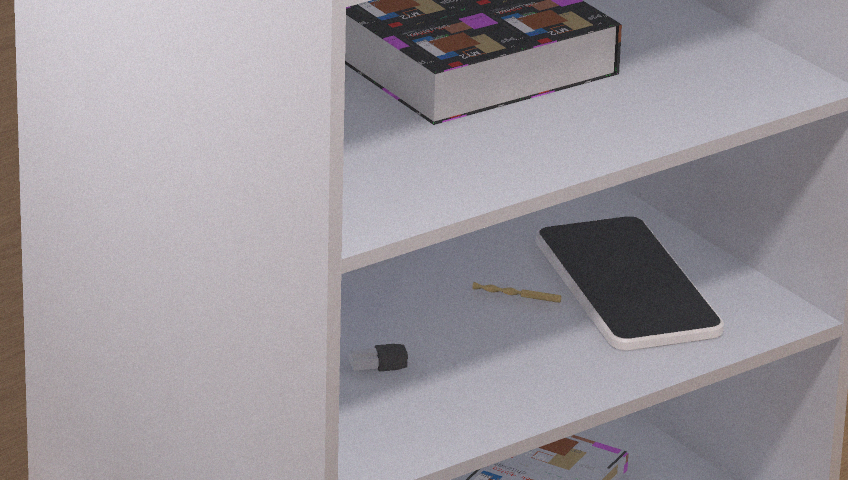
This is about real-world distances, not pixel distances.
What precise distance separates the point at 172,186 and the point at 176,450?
169 millimetres

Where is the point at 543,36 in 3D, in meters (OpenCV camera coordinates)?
(0.068, -0.116, 2.065)

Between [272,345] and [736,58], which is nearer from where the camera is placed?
[272,345]

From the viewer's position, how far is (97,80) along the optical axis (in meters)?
2.042

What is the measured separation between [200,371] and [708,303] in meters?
0.323

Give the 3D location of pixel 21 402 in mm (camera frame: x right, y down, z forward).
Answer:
(-428, 173, 3864)

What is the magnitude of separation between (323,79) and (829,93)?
37.2 centimetres

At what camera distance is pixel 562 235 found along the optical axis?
87.82 inches

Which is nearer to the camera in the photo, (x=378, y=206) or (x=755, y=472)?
(x=378, y=206)

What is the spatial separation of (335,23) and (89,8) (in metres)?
0.248

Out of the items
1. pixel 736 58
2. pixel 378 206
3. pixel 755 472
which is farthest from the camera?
pixel 755 472

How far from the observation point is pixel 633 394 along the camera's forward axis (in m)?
2.080

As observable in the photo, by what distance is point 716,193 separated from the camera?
2.227 metres

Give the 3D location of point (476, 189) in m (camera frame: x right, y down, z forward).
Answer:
(0.028, -0.027, 1.967)

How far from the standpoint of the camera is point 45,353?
2187 millimetres

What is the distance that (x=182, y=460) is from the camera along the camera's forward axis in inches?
81.83

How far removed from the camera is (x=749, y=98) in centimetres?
207.6

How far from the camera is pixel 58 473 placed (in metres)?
2.216

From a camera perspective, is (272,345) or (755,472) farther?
(755,472)

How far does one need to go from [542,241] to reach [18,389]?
5.728 ft

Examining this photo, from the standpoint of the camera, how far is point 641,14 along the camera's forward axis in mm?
2173

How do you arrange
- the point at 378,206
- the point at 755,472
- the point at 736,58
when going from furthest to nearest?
the point at 755,472
the point at 736,58
the point at 378,206

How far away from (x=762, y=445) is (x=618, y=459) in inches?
3.64
